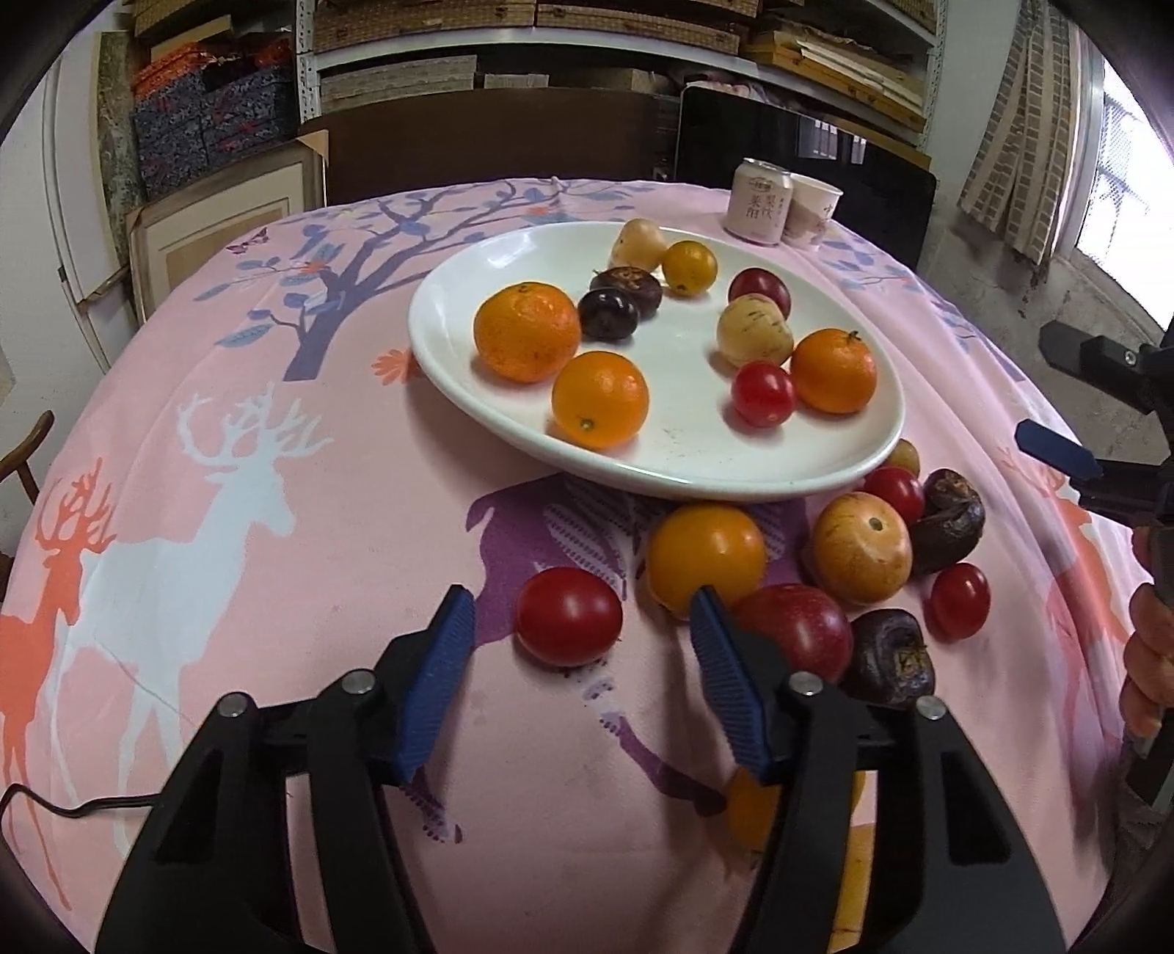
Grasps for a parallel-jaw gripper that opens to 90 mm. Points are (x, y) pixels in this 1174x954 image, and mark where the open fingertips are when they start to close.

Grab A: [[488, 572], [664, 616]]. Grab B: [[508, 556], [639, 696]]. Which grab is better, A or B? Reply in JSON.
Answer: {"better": "B", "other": "blocked"}

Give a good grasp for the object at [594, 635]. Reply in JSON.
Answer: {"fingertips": [[500, 540], [644, 721]]}

